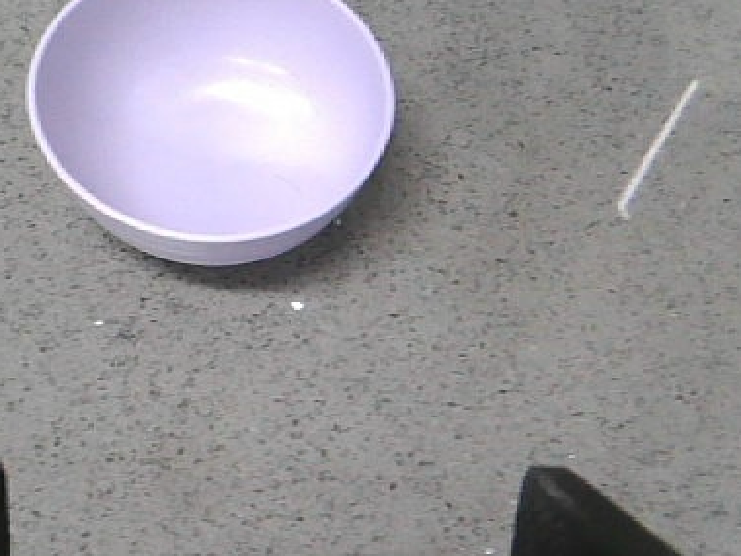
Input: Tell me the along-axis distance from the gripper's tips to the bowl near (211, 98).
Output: 303 mm forward.
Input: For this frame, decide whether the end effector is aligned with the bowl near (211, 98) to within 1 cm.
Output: no
